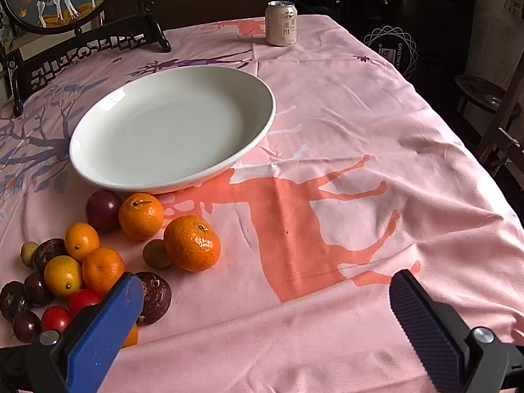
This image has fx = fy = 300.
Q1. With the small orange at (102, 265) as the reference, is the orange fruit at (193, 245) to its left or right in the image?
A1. right

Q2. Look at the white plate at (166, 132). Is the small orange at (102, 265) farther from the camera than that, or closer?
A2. closer

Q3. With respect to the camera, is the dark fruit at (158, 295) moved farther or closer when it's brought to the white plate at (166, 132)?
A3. farther

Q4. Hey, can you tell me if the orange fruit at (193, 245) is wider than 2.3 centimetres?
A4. yes

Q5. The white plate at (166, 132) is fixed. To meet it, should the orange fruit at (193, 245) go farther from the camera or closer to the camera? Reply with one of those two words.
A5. farther

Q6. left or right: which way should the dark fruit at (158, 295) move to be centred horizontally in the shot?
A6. right

